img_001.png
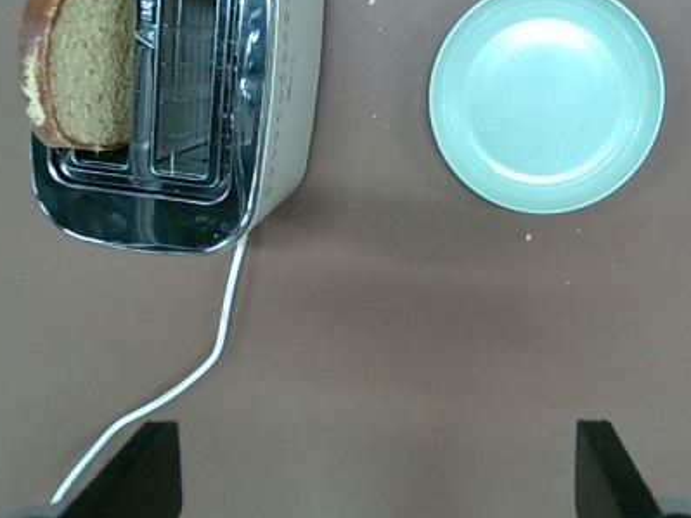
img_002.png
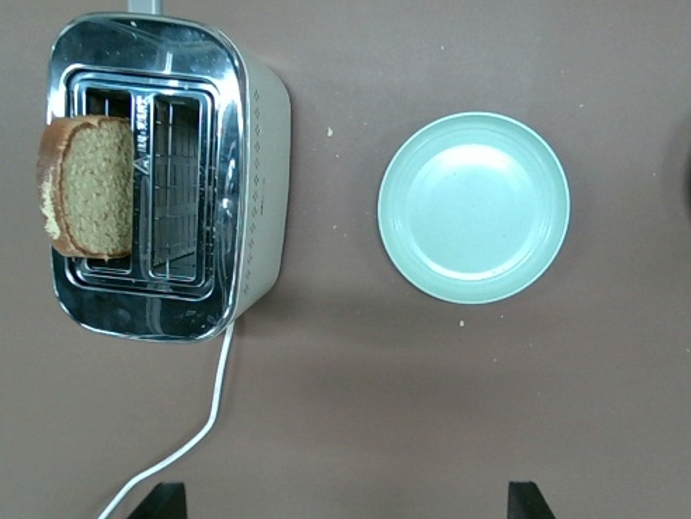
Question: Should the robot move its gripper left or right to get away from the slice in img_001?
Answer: right

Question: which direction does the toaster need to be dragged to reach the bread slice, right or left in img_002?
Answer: left

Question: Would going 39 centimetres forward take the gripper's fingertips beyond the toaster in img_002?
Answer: yep

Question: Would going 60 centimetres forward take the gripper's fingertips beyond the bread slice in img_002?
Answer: yep

